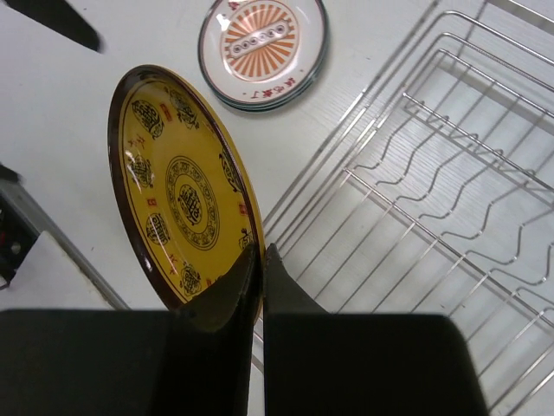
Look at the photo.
Identify whichever of point column 236, row 201 and point column 208, row 373 lies farther from the camera.
(A) point column 208, row 373 (B) point column 236, row 201
Answer: (B)
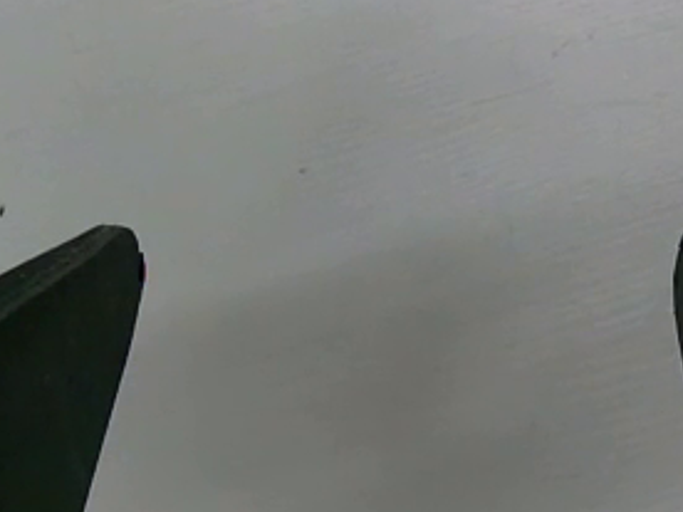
Identify whichever of point column 82, row 463 and point column 629, row 43 lies farther from the camera.
(A) point column 629, row 43 (B) point column 82, row 463
Answer: (A)
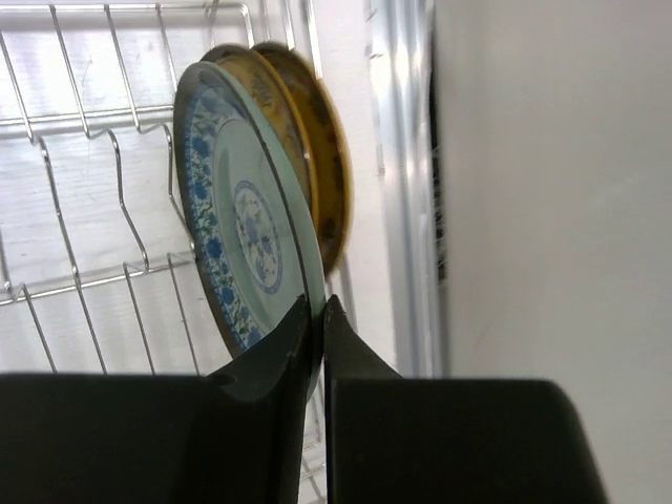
Identify whichever of point column 611, row 323 and point column 410, row 278 lies farther from the camera.
(A) point column 410, row 278 (B) point column 611, row 323
Answer: (A)
